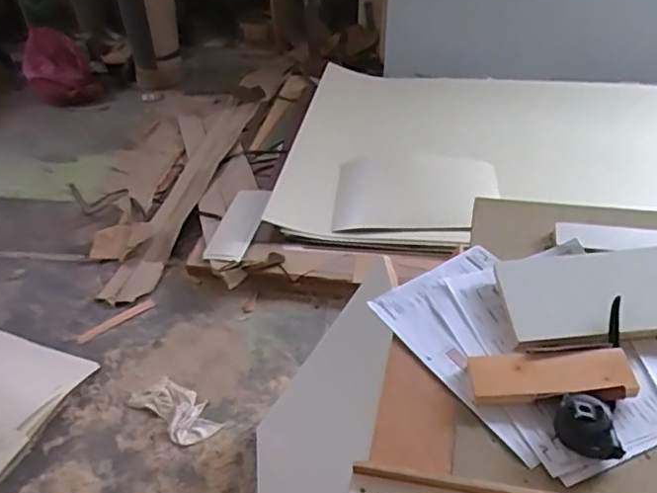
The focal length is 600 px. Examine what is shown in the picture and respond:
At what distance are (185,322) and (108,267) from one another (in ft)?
1.44

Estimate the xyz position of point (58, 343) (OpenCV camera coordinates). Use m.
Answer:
(-0.826, 0.297, 1.860)

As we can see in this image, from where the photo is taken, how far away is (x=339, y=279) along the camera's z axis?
192.6 cm

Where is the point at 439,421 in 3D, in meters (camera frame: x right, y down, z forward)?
(0.127, 0.201, 0.687)

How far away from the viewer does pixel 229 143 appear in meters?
2.50

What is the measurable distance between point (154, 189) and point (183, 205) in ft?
0.57

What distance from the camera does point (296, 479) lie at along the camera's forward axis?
4.974 ft

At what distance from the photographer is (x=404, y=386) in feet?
2.38

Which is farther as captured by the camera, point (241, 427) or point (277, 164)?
point (277, 164)

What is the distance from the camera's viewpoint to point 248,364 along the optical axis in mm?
1792

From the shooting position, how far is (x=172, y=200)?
91.00 inches

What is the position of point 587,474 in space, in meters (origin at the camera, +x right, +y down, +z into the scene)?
(0.272, 0.240, 0.623)

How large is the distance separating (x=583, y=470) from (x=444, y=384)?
0.17 m

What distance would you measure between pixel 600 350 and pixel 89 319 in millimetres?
1683

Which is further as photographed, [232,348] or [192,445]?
[232,348]

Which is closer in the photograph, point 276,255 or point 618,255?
point 618,255

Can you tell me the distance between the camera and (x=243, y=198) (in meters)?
2.19

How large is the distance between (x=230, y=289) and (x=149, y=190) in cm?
71.1

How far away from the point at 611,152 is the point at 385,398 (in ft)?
5.96

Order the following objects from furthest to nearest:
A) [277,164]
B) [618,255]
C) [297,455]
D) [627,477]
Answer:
[277,164]
[297,455]
[618,255]
[627,477]

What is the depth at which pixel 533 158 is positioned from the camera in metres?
2.24

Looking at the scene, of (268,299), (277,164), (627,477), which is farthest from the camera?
(277,164)

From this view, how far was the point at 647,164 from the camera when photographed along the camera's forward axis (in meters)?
2.13
